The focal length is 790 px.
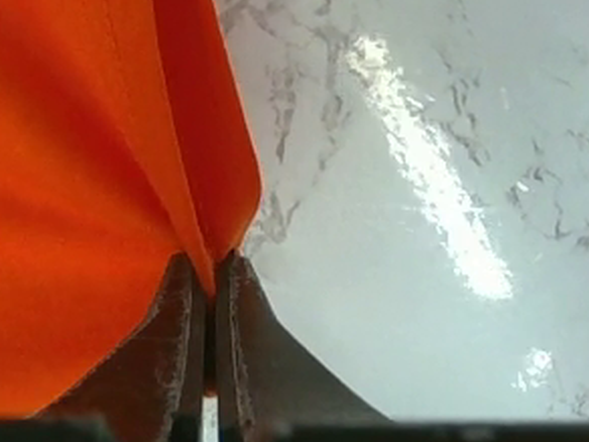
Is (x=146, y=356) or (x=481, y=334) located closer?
(x=146, y=356)

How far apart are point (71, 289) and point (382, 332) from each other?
0.087 metres

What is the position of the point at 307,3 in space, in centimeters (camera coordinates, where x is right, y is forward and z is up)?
(0.3, 20.4, 5.7)

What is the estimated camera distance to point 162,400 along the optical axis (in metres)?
0.082

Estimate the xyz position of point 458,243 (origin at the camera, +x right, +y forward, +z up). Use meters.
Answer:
(0.044, 0.222, -0.006)

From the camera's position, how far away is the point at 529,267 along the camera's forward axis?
224 mm

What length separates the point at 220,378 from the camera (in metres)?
0.095

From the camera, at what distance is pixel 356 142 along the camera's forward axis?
21.4cm

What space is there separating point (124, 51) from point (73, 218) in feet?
0.154

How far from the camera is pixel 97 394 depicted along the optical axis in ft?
0.276

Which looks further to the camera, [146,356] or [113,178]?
[113,178]

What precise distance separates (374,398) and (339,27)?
0.346ft

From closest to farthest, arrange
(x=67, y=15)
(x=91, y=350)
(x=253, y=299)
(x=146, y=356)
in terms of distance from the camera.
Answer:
1. (x=146, y=356)
2. (x=253, y=299)
3. (x=67, y=15)
4. (x=91, y=350)

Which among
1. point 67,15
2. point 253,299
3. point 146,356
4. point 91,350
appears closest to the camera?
point 146,356

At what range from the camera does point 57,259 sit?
20.8 centimetres

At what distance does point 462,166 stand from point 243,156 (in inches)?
2.43

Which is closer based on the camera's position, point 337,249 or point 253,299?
point 253,299

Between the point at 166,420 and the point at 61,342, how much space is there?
0.486 ft

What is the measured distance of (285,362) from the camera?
9.6 centimetres

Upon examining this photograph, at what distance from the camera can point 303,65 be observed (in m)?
0.208

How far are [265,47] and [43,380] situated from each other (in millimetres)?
109

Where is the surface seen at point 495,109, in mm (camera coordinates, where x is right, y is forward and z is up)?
(53, 213, 30)

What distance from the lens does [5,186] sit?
0.668ft
